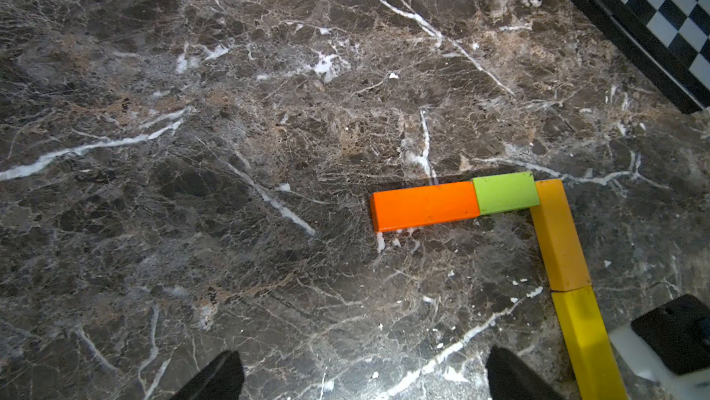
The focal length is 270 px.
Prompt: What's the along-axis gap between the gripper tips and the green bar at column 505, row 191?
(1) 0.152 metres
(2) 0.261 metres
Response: (1) 0.152 metres

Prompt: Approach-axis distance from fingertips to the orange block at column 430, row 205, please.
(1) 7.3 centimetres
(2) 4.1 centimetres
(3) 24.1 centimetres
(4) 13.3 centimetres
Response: (4) 13.3 centimetres

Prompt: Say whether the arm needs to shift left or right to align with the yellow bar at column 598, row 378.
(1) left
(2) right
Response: (2) right

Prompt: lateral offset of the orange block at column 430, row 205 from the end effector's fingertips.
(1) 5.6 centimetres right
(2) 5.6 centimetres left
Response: (1) 5.6 centimetres right

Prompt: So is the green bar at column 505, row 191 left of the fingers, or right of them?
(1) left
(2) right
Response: (2) right

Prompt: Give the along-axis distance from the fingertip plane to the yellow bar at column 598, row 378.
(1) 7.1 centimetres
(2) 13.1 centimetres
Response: (1) 7.1 centimetres

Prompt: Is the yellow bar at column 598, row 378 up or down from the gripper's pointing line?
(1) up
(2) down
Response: (2) down

